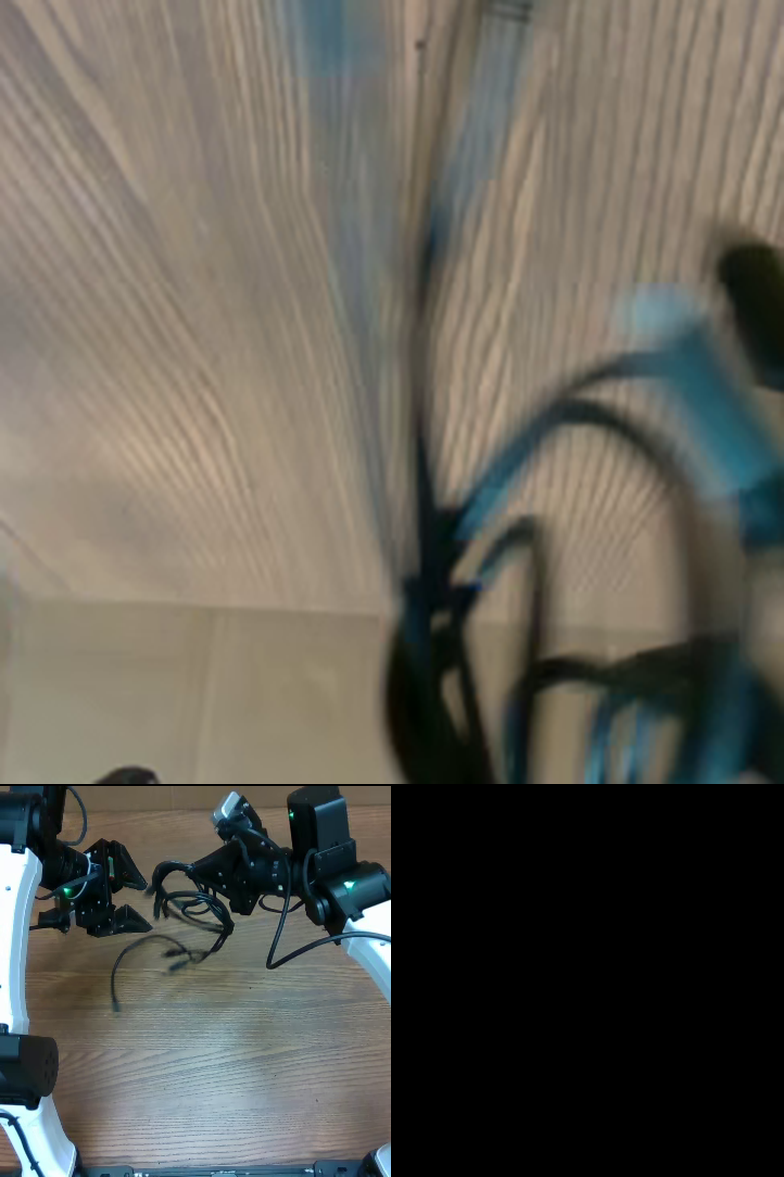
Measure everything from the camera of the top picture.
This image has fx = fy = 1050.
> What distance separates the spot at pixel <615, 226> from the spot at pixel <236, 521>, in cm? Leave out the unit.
45.4
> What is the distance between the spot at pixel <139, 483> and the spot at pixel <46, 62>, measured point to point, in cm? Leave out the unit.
40.5
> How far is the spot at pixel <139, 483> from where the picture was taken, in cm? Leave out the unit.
75.6
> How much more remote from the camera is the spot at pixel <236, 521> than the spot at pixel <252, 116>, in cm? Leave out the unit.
39.7
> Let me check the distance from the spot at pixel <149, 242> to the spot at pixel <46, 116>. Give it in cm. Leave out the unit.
8.0
